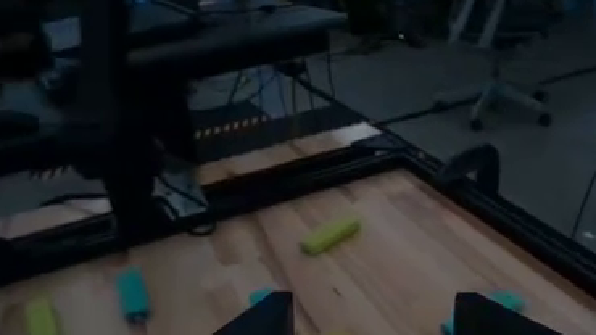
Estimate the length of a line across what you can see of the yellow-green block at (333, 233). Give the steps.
Physical size ≈ 7.8 cm
Endpoints: (301, 250), (359, 221)
Apparent size = √((359 − 301)² + (250 − 221)²) = 65 px
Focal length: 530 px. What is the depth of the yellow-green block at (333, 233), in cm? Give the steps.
Distance from the camera = focal length × physical size / apparent size = 530 × 7.8 / 65 = 63.6 cm
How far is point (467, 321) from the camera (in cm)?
9.8
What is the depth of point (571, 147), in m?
2.65
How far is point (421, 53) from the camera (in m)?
4.30
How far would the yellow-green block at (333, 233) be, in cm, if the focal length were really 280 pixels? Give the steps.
Distance from the camera = focal length × physical size / apparent size = 280 × 7.8 / 65 = 33.6 cm
